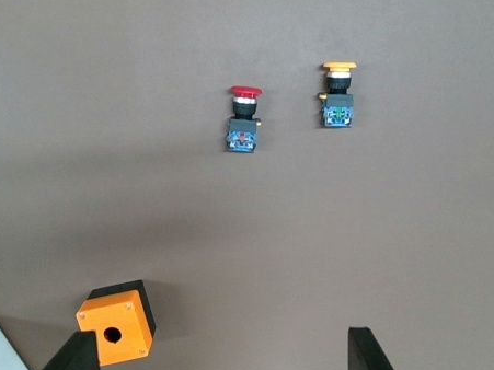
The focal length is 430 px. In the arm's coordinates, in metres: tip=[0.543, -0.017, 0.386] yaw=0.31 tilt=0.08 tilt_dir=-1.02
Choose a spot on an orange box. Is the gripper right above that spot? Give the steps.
Orange box: pixel (115, 311)
Spot straight below the gripper: (233, 170)
Error right in the image ≈ -0.146 m
Error up in the image ≈ -0.161 m
Image right, in the arm's axes = (cos(yaw), sin(yaw)) = (cos(0.31), sin(0.31)) = (0.952, 0.305)
Image up, in the arm's axes = (-sin(yaw), cos(yaw)) = (-0.305, 0.952)
Move = error right × image right + error up × image up = -0.146 × (0.952, 0.305) + (-0.161) × (-0.305, 0.952) = (-0.090, -0.198) m
Goal = tip + move = (0.543, -0.017) + (-0.090, -0.198) = (0.453, -0.215) m
Length of the move = √((-0.090)² + (-0.198)²) = 0.217 m
Lined up (within 0.02 m)? 0.217 ≥ 0.02, so no
